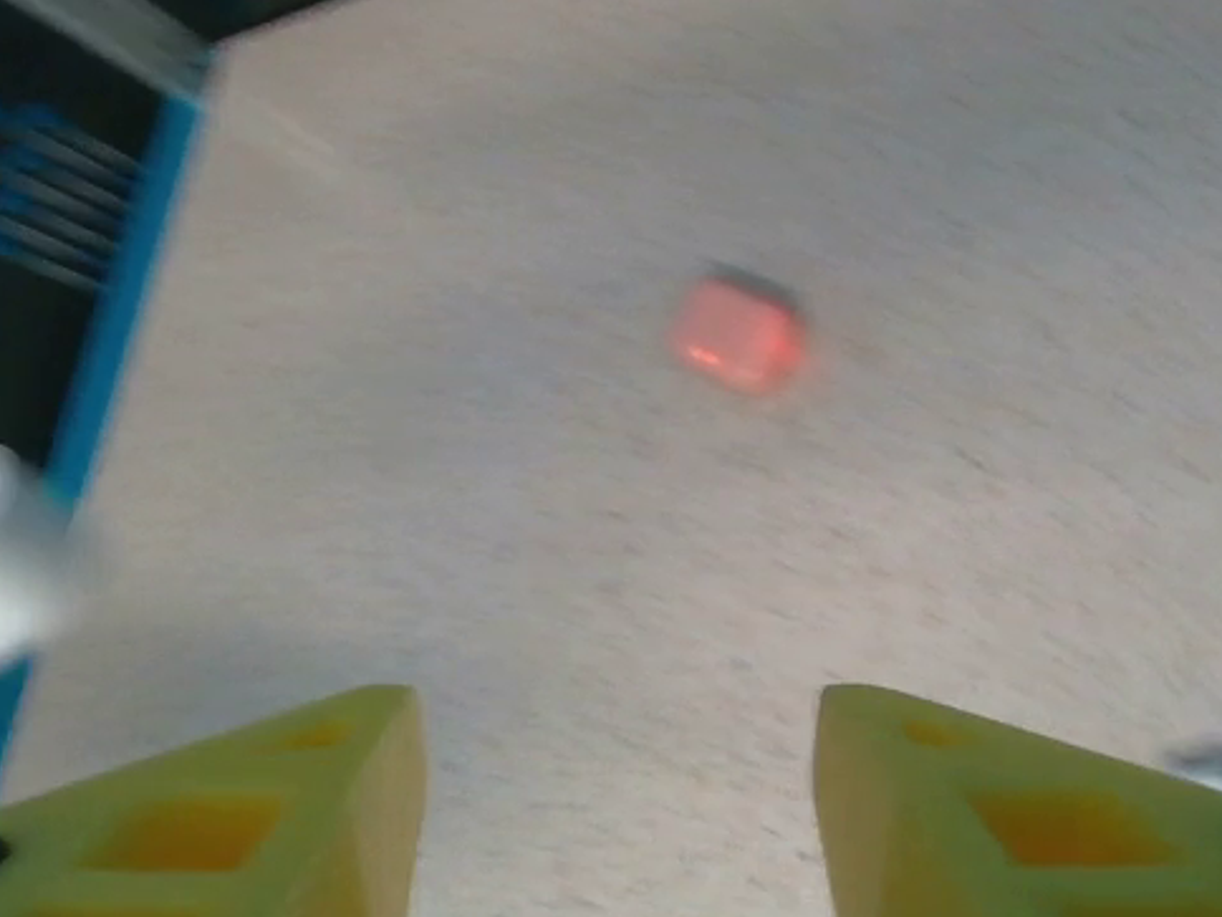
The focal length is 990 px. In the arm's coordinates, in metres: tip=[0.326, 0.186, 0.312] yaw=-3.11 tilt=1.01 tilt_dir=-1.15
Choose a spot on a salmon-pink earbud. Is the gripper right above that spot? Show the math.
Salmon-pink earbud: at (741, 332)
Going straight down, the gripper lands at: (1092, 799)
Error right in the image ≈ -0.101 m
Error up in the image ≈ 0.191 m
Image right, in the arm's axes = (cos(yaw), sin(yaw)) = (cos(-3.11), sin(-3.11)) = (-1.000, -0.032)
Image up, in the arm's axes = (-sin(yaw), cos(yaw)) = (0.032, -1.000)
Move = error right × image right + error up × image up = -0.101 × (-1.000, -0.032) + 0.191 × (0.032, -1.000) = (0.107, -0.188) m
New position = tip + move = (0.326, 0.186) + (0.107, -0.188) = (0.433, -0.002) m
Length of the move = √(0.107² + (-0.188)²) = 0.216 m
Lined up (within 0.02 m)? 0.216 ≥ 0.02, so no
